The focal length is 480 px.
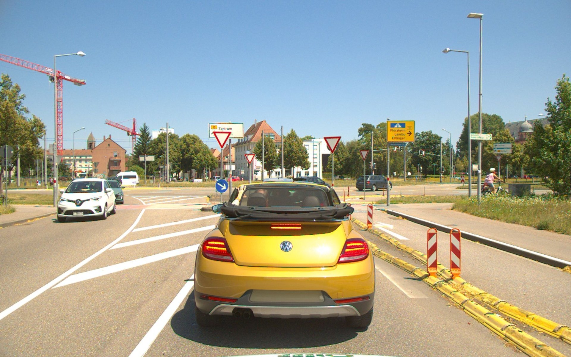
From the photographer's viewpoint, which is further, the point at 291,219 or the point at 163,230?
the point at 163,230

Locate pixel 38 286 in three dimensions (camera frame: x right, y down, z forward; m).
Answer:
(-3.65, 1.53, 6.96)

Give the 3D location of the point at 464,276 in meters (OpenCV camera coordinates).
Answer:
(2.65, 1.47, 7.33)

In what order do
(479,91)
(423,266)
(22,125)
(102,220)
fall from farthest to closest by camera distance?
(22,125), (479,91), (102,220), (423,266)

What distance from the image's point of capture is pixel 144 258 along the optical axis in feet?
29.9

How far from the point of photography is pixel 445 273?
7481 mm

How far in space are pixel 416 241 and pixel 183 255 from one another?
19.0 feet

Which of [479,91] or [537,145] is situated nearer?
[479,91]

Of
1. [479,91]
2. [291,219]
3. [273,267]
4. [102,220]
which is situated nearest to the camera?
[273,267]

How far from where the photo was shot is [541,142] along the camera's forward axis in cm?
2433

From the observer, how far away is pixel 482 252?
10162mm

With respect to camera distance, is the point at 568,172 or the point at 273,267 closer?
the point at 273,267

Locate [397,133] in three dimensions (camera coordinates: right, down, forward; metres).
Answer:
(5.73, -2.16, 25.75)

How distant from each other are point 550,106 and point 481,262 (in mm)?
18018

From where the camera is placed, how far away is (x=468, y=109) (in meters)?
32.9

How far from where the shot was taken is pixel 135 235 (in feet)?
42.9

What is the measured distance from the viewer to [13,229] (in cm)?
1630

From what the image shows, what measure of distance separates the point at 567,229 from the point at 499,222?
281 cm

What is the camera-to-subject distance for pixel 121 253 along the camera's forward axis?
9.91 meters

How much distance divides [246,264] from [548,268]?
21.1 feet

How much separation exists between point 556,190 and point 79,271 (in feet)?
78.9

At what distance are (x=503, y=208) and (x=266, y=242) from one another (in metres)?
14.6

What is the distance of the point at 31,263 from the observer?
8.98m
